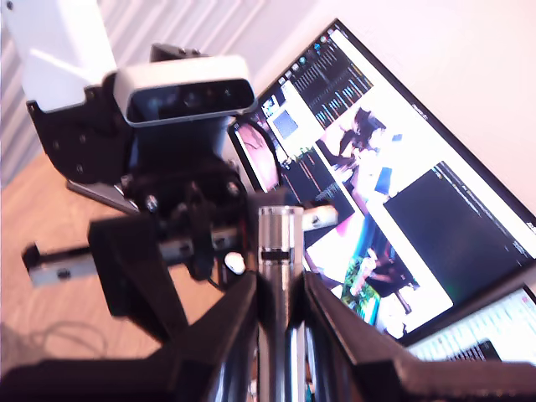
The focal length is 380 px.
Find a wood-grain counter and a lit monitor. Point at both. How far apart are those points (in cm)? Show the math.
Wood-grain counter: at (50, 208), depth ≈ 59.2 cm
Lit monitor: at (419, 219), depth ≈ 61.9 cm
Difference across the image ≈ 58.0 cm
Depth difference = 61.9 - 59.2 = 2.7 cm
Distance = √(difference across the image² + depth difference²) = √(58.0² + 2.7²) = 58.1 cm
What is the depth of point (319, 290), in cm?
11.2
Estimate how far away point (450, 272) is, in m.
0.569
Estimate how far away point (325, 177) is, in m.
0.749
